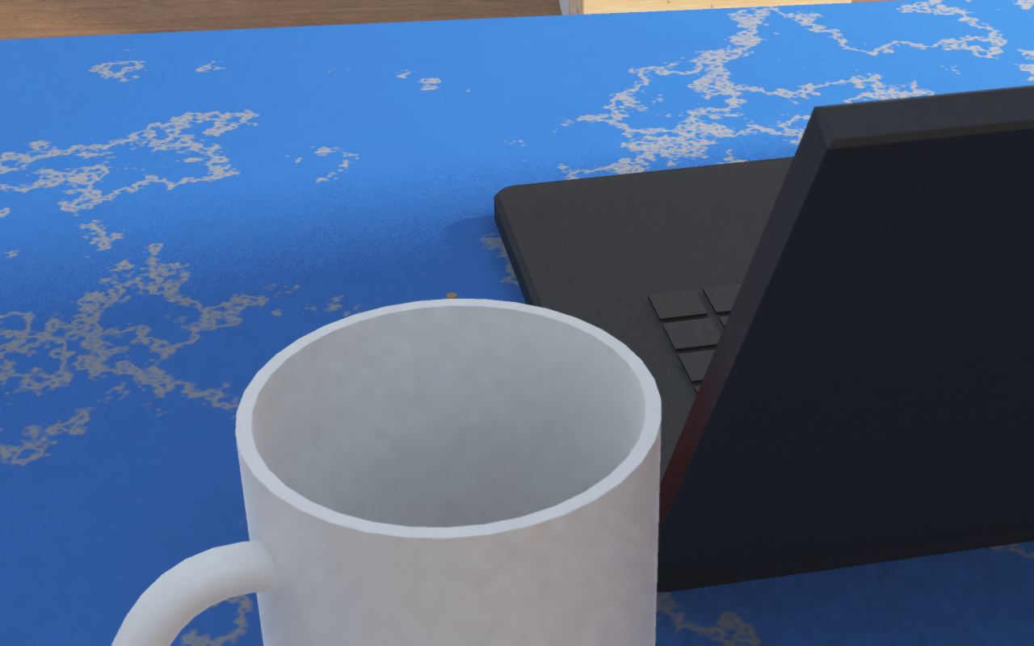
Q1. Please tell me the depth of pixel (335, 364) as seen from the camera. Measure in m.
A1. 0.355 m.

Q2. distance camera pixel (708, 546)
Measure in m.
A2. 0.424 m.

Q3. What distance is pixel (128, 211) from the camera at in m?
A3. 0.648 m.

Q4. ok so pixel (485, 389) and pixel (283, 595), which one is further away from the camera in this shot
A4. Pixel (485, 389).

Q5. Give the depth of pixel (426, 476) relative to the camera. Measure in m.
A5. 0.381 m.

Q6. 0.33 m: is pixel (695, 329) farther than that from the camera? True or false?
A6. True.

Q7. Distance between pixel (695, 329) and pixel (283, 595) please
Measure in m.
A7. 0.250 m.

